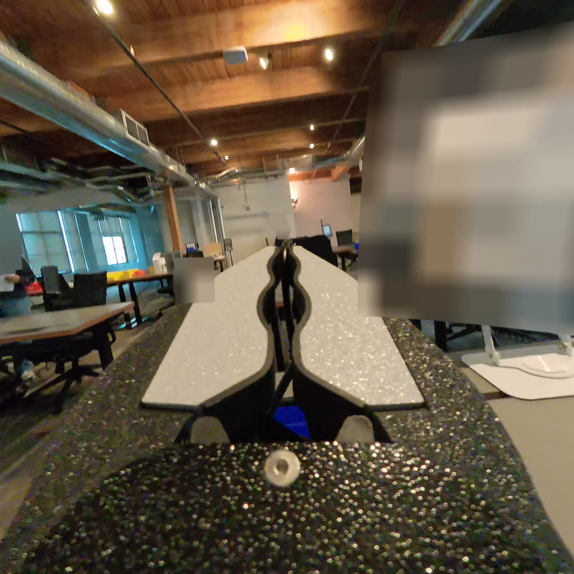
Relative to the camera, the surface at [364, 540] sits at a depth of 0.04 m.
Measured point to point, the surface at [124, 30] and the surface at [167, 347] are 4.21 m apart.
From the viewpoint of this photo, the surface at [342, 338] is 0.08 m away.
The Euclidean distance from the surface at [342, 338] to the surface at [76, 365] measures 3.11 m.
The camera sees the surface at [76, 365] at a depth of 2.50 m.
